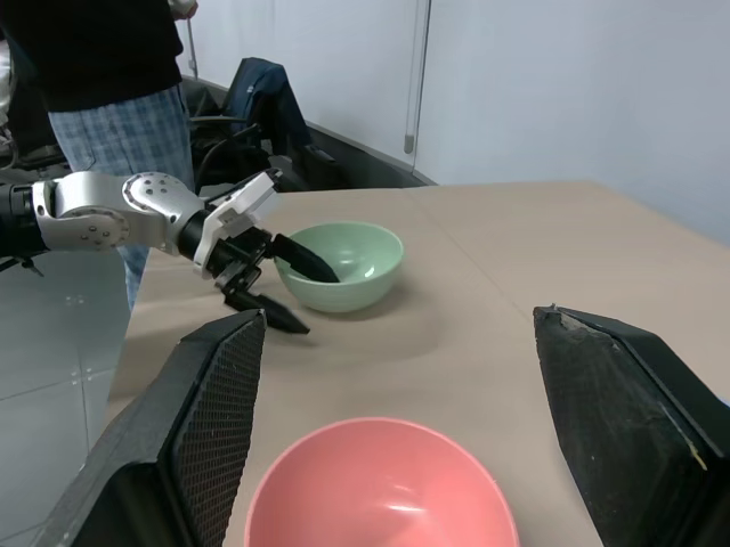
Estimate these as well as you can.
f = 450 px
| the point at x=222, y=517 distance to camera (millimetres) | 75 |
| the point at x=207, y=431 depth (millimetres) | 68 |
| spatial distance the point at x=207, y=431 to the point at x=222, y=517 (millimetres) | 19 |
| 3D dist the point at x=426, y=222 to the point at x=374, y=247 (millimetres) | 172 |
